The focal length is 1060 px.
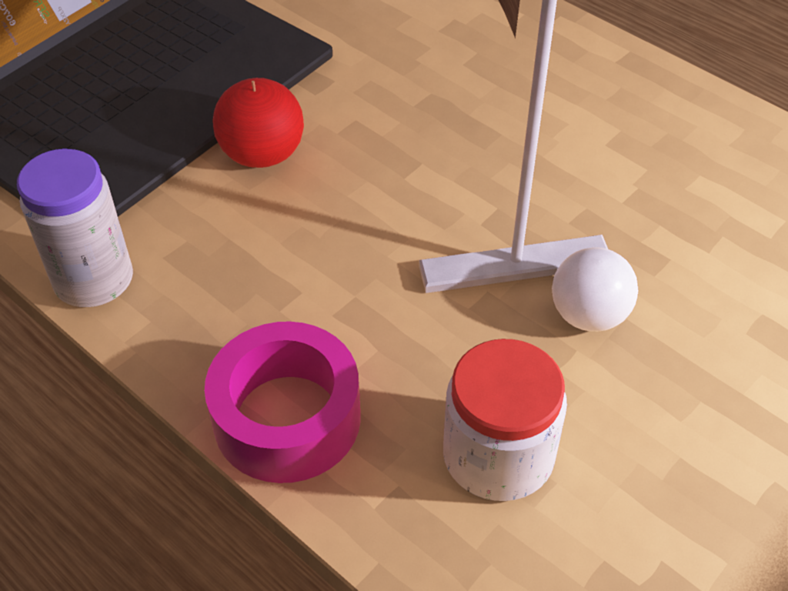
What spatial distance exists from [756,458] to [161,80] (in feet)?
2.125

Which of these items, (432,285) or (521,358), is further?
(432,285)

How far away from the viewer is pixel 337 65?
107.4 cm

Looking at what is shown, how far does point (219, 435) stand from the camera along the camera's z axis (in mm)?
764

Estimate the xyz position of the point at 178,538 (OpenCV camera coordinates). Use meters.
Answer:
(-0.331, 0.372, 1.633)

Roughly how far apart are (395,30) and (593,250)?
400mm

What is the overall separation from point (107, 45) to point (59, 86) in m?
0.073

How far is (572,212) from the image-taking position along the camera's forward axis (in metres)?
0.944

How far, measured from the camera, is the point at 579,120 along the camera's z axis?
1.021 m

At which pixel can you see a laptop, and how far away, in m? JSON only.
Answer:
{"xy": [133, 81], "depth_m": 1.042}

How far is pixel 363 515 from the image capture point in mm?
757

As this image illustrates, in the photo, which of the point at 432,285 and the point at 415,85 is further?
the point at 415,85

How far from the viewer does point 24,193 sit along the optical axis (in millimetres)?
788

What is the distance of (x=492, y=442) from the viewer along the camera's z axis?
0.705 metres

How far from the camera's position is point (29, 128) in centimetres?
99.7

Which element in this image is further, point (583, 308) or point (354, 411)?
point (583, 308)

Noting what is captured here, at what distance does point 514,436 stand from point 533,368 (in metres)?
0.052

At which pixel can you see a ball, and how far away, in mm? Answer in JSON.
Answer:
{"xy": [595, 289], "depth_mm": 812}

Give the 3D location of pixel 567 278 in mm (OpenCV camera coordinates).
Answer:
(134, -13, 824)
